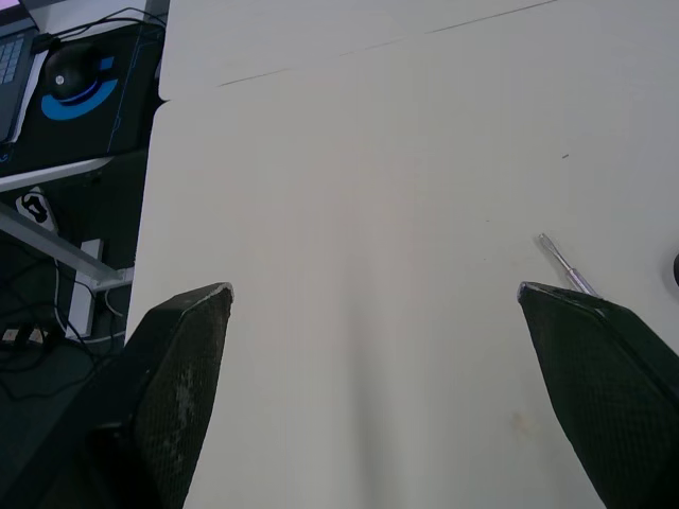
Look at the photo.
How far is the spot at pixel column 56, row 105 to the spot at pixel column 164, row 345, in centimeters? 64.4 cm
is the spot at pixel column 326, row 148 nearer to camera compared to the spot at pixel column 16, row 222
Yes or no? Yes
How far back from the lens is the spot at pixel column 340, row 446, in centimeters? 20.8 cm
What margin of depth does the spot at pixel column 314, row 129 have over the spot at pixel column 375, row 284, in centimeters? 7.1 cm
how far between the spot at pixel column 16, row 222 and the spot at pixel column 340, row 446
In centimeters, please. 100.3 cm
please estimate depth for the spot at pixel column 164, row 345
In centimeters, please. 6.6 cm
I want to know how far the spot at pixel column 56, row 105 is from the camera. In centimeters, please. 55.7 cm
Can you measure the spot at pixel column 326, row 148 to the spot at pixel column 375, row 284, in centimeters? 11.6 cm
